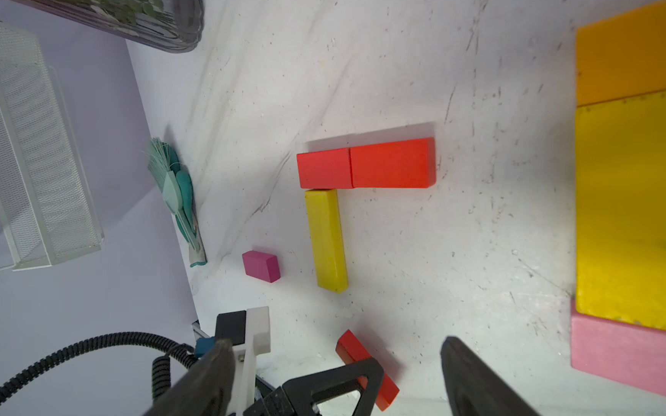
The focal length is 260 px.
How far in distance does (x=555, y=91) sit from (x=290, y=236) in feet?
0.799

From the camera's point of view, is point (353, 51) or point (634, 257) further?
point (353, 51)

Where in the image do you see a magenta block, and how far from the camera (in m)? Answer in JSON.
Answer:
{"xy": [261, 266], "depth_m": 0.320}

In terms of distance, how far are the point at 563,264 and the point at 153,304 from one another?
0.746 m

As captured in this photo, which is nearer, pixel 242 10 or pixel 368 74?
pixel 368 74

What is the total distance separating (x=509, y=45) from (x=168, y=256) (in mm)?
716

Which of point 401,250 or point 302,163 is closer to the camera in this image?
point 401,250

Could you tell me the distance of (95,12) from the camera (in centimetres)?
26.6

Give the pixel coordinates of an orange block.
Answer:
[639,50]

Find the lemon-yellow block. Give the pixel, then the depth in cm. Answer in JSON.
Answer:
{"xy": [327, 240], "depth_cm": 23.1}

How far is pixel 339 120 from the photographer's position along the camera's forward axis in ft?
0.693

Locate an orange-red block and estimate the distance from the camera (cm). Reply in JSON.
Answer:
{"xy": [391, 163], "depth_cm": 17.2}

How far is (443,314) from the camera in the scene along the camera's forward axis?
0.613 ft

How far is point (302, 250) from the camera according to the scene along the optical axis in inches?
11.08

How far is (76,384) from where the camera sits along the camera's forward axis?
529mm

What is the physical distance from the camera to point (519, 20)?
125 mm

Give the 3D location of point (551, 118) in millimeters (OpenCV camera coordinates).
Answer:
(108, -41, 125)

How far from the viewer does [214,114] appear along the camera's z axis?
13.72 inches

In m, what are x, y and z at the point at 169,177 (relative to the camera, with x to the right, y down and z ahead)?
(-0.280, -0.048, 0.442)

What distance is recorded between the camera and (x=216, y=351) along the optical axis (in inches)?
3.45

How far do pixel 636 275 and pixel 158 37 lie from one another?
1.485 ft
